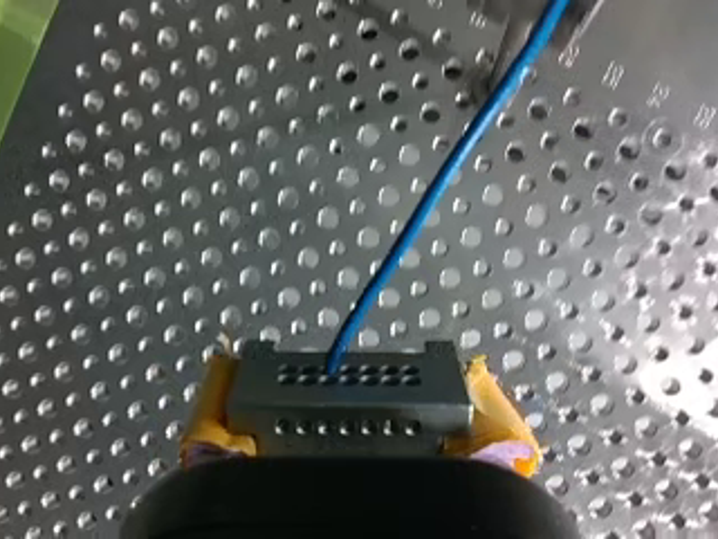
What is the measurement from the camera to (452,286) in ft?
0.966

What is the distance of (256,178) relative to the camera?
0.301 meters

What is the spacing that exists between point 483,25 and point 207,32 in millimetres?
120

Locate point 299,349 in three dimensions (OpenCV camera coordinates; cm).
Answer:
(-2.7, 3.6, 30.1)

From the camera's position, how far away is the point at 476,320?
0.293m

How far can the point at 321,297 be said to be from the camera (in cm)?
30.0

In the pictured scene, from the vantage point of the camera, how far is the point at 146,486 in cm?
31.1

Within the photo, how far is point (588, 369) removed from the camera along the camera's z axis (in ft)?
0.950

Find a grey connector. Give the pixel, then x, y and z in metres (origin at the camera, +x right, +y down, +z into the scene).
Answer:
[351,387], at (-0.001, 0.021, 0.121)

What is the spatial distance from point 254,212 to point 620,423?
0.182 m

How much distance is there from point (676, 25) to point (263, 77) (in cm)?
17.2

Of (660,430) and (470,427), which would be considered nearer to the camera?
(470,427)

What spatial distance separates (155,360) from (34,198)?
0.094 metres

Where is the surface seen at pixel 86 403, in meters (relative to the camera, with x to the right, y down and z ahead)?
(-0.128, 0.063, 0.313)

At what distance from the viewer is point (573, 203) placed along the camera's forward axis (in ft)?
0.946

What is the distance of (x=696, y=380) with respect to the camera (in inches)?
11.22

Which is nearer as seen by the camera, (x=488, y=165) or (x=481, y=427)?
(x=481, y=427)

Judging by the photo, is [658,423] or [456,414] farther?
[658,423]

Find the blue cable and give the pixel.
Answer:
[436,189]
